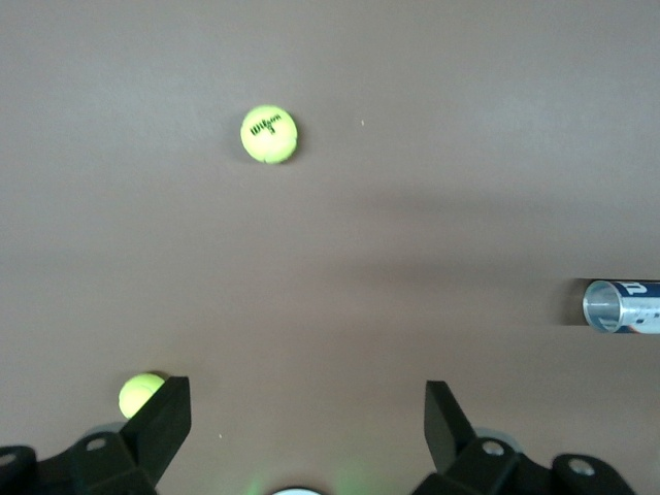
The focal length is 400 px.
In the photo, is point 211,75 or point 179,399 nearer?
point 179,399

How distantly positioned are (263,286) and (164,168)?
0.211 metres

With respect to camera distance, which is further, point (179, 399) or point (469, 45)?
point (469, 45)

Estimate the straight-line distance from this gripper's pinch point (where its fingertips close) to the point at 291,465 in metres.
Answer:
0.582

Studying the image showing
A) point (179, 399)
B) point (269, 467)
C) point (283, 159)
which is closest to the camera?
point (179, 399)

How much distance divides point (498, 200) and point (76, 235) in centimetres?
59.6

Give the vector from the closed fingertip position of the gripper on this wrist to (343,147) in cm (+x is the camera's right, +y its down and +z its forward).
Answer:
(2.5, -20.3, 37.7)

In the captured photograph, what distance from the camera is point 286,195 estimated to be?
1.815 feet

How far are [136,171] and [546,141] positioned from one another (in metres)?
0.563

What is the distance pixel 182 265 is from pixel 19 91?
29.7cm

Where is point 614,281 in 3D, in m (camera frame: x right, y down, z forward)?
(0.421, 0.044, 0.593)

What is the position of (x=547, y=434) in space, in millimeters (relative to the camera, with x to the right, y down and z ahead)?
(363, 310, 672)

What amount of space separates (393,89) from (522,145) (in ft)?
0.646

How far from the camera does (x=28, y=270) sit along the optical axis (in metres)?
0.562

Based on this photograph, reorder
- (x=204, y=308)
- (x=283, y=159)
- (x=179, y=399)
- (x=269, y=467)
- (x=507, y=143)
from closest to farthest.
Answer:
(x=179, y=399) < (x=283, y=159) < (x=507, y=143) < (x=204, y=308) < (x=269, y=467)

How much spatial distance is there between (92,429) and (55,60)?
0.540 meters

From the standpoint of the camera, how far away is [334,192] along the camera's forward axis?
0.556 metres

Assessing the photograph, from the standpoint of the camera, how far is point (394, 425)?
0.653 meters

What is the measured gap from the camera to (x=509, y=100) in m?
0.536

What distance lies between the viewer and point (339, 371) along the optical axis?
0.624 m

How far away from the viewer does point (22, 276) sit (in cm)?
56.4

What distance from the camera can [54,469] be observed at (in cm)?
10.4

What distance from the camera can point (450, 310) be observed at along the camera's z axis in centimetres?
60.8

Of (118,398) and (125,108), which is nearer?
(125,108)

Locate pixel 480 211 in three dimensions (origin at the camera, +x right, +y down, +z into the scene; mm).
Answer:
(210, -57, 572)

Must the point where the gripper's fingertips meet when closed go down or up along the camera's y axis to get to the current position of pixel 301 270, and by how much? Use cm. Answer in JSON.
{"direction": "up", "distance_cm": 3.5}

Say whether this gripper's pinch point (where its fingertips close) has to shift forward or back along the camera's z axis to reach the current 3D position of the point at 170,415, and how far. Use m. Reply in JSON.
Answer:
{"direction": "back", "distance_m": 0.029}
